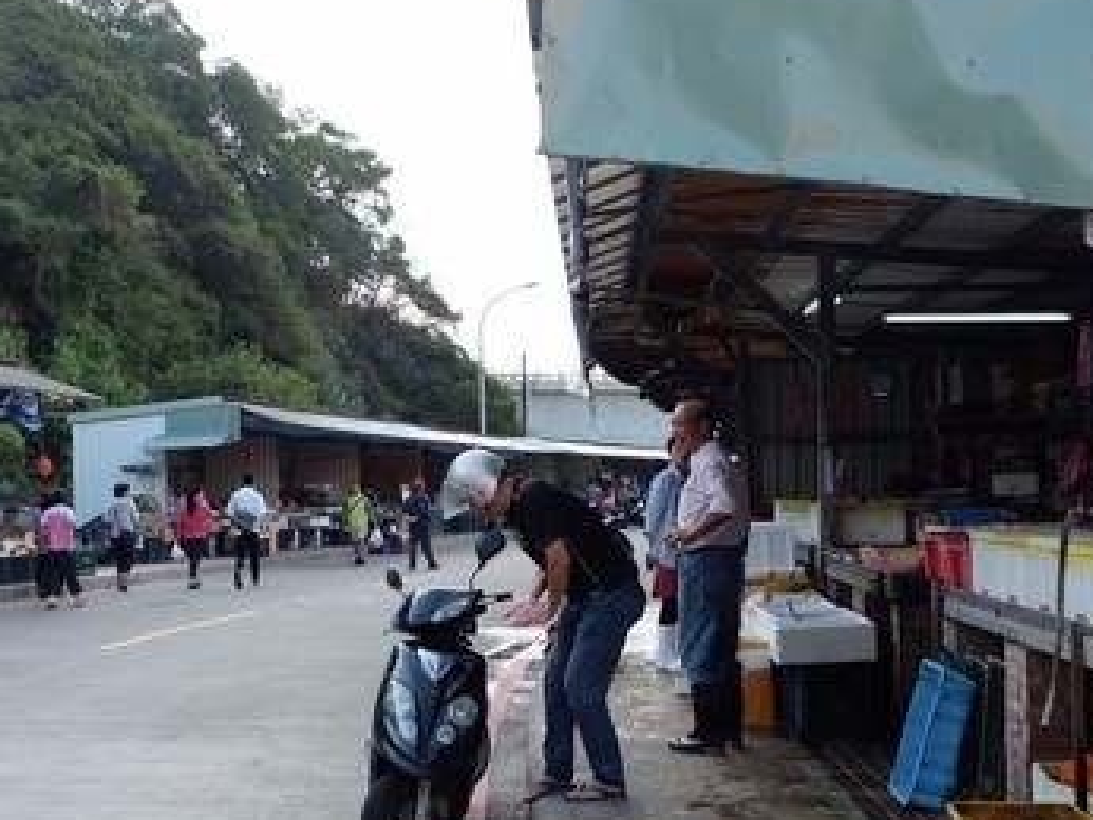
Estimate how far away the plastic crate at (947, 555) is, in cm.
748.0
